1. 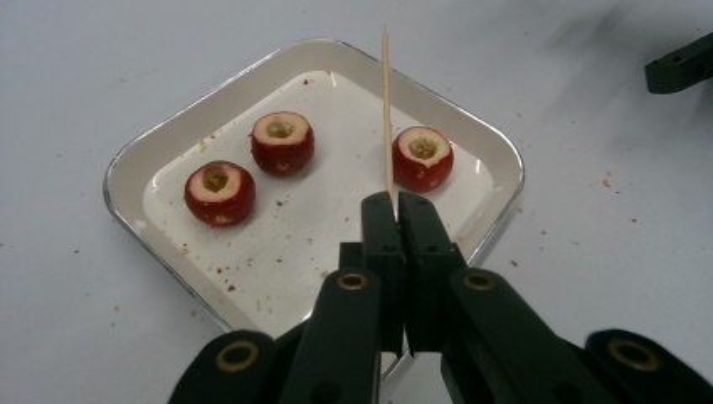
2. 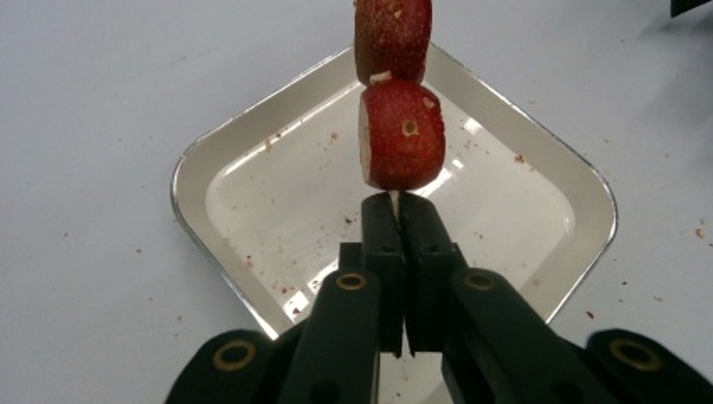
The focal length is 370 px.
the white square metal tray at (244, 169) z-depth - 17.0 centimeters
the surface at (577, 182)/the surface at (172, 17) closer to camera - The surface at (577, 182)
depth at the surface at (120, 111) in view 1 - 20.1 centimeters
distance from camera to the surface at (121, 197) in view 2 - 16.2 centimeters
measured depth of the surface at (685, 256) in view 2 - 17.1 centimeters
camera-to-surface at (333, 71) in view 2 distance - 18.6 centimeters
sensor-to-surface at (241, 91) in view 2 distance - 19.3 centimeters
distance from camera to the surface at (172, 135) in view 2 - 17.8 centimeters
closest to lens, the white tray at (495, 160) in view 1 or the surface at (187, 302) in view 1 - The surface at (187, 302) in view 1
